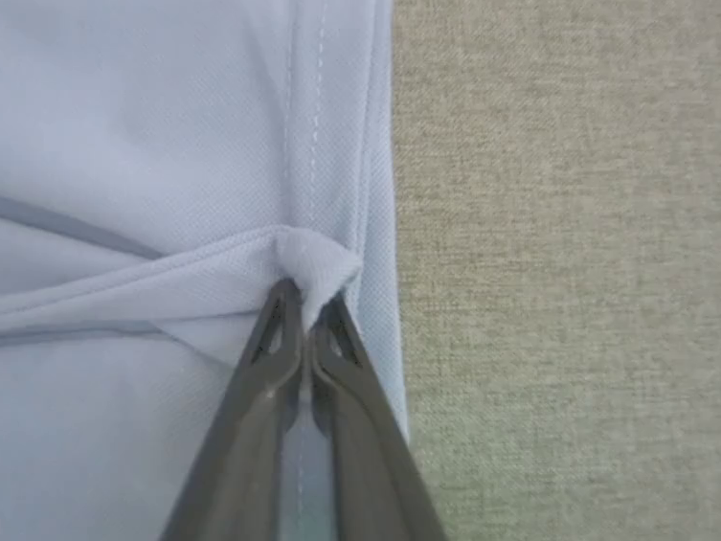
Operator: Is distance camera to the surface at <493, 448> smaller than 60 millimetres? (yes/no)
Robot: no
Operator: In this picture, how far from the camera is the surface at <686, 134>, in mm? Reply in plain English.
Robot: The surface at <686, 134> is at a depth of 126 millimetres.
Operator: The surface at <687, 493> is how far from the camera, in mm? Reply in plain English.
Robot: The distance between the camera and the surface at <687, 493> comes out to 119 millimetres.
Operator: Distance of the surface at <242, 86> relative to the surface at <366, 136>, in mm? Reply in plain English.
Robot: The distance from the surface at <366, 136> to the surface at <242, 86> is 31 millimetres.
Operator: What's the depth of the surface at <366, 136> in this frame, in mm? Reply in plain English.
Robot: The surface at <366, 136> appears at a camera distance of 107 millimetres.
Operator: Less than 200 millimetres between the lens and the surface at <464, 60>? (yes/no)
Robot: yes
